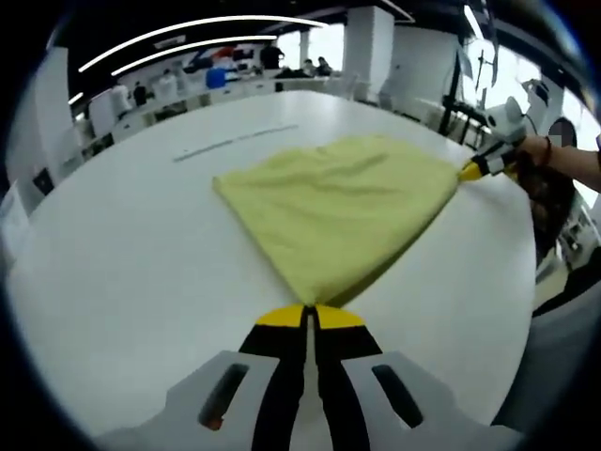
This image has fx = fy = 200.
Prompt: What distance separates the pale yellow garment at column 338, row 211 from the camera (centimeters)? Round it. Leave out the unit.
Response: 20

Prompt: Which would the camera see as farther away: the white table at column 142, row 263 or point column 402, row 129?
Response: point column 402, row 129

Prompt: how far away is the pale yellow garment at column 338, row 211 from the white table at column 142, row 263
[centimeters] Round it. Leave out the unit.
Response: 21

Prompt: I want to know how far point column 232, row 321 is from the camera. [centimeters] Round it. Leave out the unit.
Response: 12

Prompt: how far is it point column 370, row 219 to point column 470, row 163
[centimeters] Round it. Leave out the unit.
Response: 26

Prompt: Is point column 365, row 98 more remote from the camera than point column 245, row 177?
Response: Yes.

